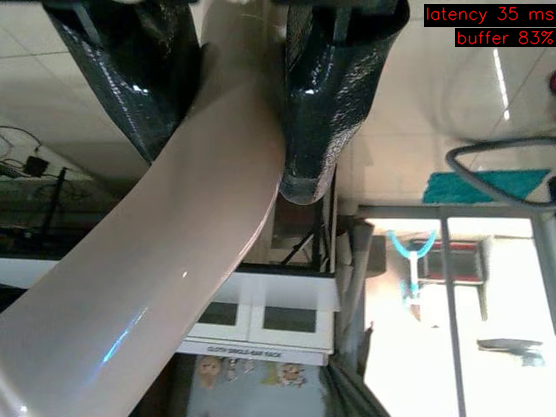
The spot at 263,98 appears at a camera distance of 0.07 m.
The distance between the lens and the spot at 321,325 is 1.31 m.
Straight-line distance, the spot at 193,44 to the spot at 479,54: 1.12 m.
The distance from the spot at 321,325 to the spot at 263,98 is 1.33 m.
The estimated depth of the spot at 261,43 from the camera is 0.07 m.
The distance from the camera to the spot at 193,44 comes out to 0.07 m.
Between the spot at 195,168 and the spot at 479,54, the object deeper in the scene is the spot at 479,54.
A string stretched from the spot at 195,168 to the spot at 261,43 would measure 0.03 m.
